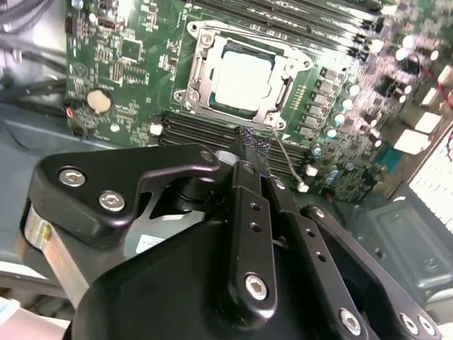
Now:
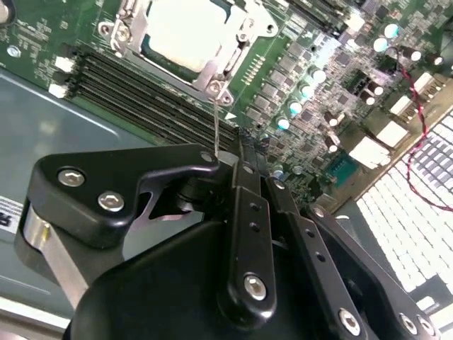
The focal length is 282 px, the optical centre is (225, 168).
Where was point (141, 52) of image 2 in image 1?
[209, 106]
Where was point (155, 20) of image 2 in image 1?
[217, 81]
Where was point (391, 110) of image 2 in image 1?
[423, 102]
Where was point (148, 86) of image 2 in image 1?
[217, 129]
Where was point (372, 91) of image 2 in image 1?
[402, 90]
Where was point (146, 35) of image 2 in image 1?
[211, 93]
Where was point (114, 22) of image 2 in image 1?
[185, 89]
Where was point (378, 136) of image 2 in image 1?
[416, 127]
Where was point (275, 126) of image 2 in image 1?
[324, 136]
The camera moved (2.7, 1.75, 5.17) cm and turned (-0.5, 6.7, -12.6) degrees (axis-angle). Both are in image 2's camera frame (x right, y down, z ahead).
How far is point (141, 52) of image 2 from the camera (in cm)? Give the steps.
Same point in image 1: (209, 106)
Lens distortion: small
Without the rotation = (209, 106) rotated by (0.5, -6.7, 12.6) degrees = (190, 97)
Shift in x = 190 − 141 = 49 px
Pixels from centre = 190 − 225 = -35 px
Depth = (focal length × move right − pixels from centre × move ahead) ÷ shift = (282 × 2.7 − (-35) × 5.17) ÷ 49 = (761.4 − (-180.95)) ÷ 49 = 942.35 ÷ 49 = 19.2 cm
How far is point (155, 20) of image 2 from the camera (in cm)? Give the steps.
Same point in image 1: (217, 81)
Lens distortion: small
Without the rotation = (217, 81) rotated by (0.5, -6.7, 12.6) degrees = (204, 74)
Shift in y = 74 − 20 = 54 px
Pixels from centre = 74 − 168 = -94 px
Depth = (focal length × move down − pixels from centre × move ahead) ÷ shift = (282 × 1.75 − (-94) × 5.17) ÷ 54 = (493.5 − (-485.98)) ÷ 54 = 979.48 ÷ 54 = 18.1 cm
